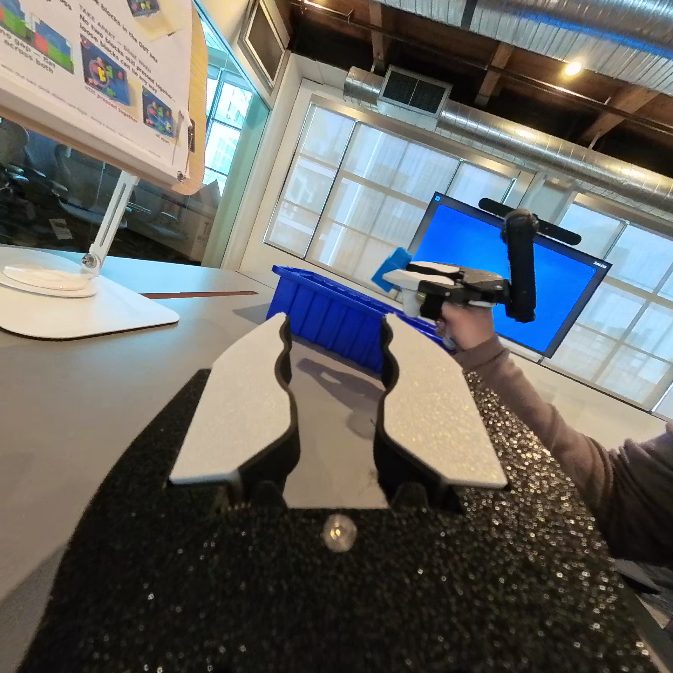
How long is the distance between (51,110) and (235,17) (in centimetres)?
390.6

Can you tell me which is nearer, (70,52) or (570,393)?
(70,52)

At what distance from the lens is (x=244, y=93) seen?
12.791ft

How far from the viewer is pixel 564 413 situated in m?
3.892

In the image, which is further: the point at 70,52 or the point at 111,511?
the point at 70,52

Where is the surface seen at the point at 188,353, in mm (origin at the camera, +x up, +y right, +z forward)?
(-18, -155, 296)

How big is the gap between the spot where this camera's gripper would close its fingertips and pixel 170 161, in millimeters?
371

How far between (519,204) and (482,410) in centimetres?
445.9

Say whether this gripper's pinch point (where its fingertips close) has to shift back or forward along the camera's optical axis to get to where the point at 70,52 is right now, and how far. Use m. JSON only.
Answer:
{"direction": "forward", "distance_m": 0.098}

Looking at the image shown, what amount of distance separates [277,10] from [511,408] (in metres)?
4.699

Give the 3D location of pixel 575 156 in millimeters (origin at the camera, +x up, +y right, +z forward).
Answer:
(1838, 2448, 2889)

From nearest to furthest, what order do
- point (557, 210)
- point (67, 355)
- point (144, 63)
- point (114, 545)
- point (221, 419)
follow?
point (114, 545)
point (221, 419)
point (67, 355)
point (144, 63)
point (557, 210)

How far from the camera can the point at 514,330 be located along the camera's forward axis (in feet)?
9.030

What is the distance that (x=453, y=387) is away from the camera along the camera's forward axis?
0.283ft

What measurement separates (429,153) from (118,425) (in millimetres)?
4706

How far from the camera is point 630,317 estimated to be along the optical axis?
3712 millimetres

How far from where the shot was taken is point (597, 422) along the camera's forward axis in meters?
3.833

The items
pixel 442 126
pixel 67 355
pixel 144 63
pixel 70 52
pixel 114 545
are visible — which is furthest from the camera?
pixel 442 126

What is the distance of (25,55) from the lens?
0.215 meters

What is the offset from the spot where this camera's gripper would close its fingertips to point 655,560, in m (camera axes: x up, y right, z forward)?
(-0.267, 0.367, 0.182)

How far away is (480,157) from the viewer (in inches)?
145.52

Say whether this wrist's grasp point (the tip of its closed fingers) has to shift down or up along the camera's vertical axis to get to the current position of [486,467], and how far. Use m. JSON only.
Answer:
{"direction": "down", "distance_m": 0.039}

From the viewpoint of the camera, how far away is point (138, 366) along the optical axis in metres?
0.243

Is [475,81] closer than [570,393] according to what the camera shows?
Yes

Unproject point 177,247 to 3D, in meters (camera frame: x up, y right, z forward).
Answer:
(1.238, -2.209, 3.933)

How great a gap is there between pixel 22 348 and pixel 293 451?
255mm

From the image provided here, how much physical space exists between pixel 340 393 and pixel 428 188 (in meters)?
4.357
